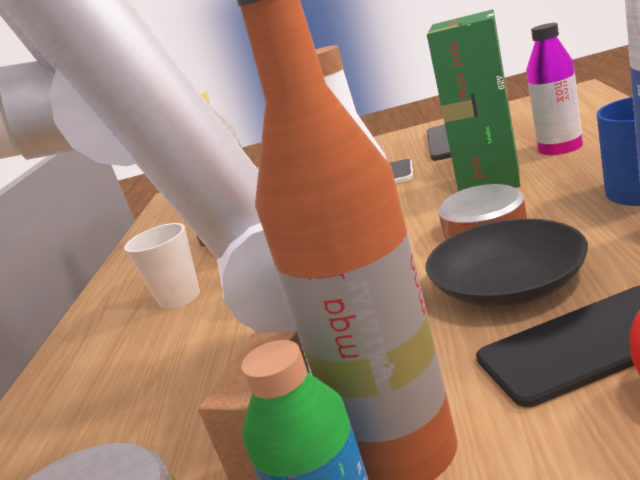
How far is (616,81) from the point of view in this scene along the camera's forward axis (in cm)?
398.6

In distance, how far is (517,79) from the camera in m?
4.679

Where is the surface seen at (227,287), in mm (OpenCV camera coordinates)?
(-60, 31, 424)

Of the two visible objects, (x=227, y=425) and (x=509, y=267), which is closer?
(x=227, y=425)

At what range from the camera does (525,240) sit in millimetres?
595

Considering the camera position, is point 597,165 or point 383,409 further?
point 597,165

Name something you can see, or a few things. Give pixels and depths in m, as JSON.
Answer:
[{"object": "bowl", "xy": [507, 261], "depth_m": 0.592}, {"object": "cup", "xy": [165, 264], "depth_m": 0.677}]

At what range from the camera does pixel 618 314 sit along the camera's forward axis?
471 millimetres

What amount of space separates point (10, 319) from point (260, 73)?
58.7cm

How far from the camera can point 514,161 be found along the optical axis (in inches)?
28.85

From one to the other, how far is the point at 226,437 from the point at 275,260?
4.16 inches

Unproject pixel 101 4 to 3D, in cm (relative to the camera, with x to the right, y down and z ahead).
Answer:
(-12.4, -13.4, 36.9)

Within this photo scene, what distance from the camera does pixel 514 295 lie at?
0.493 m

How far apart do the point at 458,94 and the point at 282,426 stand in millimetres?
502

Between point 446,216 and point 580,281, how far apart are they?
0.498 feet

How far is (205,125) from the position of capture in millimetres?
407

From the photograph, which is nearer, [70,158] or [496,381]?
[496,381]

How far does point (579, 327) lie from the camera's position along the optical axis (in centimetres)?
47.0
